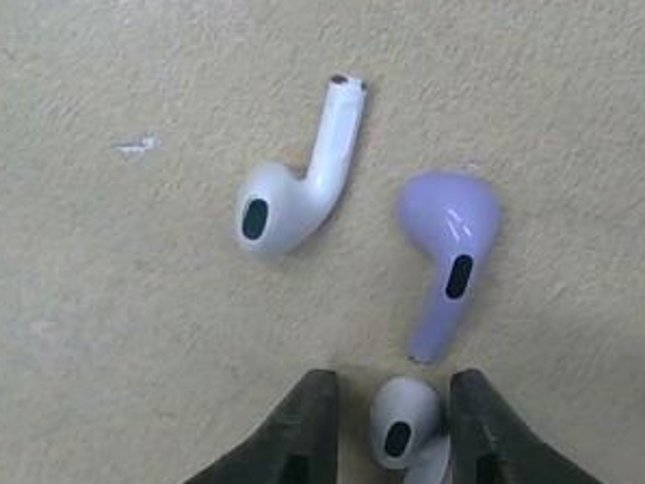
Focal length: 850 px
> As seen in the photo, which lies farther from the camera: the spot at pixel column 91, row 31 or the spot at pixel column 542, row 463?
the spot at pixel column 91, row 31
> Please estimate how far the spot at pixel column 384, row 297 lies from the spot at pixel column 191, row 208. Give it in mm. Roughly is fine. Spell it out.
thirty-six millimetres
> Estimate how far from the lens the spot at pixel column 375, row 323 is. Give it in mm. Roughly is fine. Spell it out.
one hundred forty-nine millimetres
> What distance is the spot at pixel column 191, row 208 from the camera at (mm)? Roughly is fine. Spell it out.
one hundred forty-nine millimetres
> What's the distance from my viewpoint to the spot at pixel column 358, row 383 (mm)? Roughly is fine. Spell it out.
one hundred fifty-one millimetres
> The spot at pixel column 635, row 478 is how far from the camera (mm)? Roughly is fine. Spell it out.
one hundred fifty millimetres
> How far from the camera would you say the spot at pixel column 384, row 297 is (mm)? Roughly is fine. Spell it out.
one hundred forty-eight millimetres
